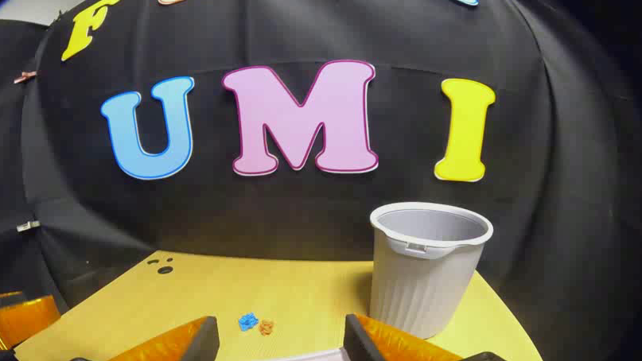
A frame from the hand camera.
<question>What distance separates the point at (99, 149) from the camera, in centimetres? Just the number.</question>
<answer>56.3</answer>
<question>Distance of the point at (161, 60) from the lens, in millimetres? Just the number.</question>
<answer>522</answer>
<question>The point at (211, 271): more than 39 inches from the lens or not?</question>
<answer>no</answer>
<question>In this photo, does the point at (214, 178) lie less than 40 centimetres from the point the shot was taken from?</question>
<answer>no</answer>
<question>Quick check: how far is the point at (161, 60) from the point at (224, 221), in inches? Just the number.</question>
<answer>21.8</answer>
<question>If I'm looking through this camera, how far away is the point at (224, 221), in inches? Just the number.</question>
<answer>26.0</answer>
